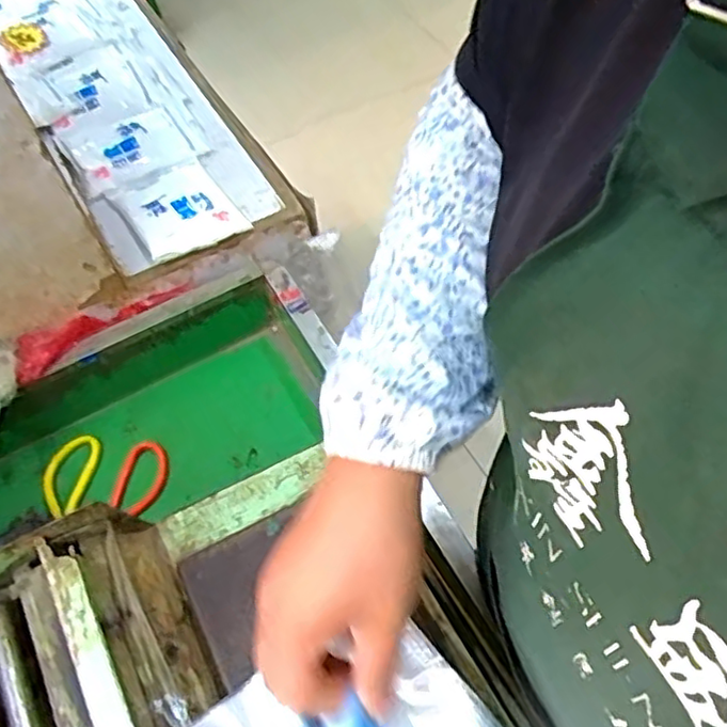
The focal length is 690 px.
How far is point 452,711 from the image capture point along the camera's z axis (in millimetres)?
396

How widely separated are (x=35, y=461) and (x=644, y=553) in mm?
749

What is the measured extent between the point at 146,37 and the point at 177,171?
0.37 m

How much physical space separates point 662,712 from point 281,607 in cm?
16.9

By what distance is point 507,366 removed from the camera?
242 mm

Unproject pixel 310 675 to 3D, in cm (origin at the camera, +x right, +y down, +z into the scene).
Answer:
(-2.4, 14.8, 33.1)

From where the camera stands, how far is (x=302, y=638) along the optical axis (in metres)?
0.32

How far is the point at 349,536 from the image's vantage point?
12.60 inches

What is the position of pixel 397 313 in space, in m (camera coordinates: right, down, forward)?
(0.018, -0.026, 0.349)

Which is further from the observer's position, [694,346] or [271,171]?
[271,171]

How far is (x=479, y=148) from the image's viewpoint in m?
0.36

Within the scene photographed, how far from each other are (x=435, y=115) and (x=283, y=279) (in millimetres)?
432

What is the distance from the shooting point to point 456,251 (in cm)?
35.6

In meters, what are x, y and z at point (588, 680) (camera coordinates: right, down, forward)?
(0.095, 0.133, 0.281)

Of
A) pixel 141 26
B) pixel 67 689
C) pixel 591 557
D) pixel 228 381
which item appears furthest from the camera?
pixel 141 26

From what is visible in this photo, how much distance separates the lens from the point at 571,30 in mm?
225

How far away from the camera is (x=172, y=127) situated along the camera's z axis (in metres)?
0.91

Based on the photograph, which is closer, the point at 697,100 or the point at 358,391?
the point at 697,100

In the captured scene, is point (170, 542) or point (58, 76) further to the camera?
point (58, 76)

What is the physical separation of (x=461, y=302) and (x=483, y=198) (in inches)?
2.26

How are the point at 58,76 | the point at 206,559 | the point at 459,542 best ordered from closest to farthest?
the point at 206,559 → the point at 459,542 → the point at 58,76

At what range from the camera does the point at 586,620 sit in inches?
10.27

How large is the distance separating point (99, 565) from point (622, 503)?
356mm
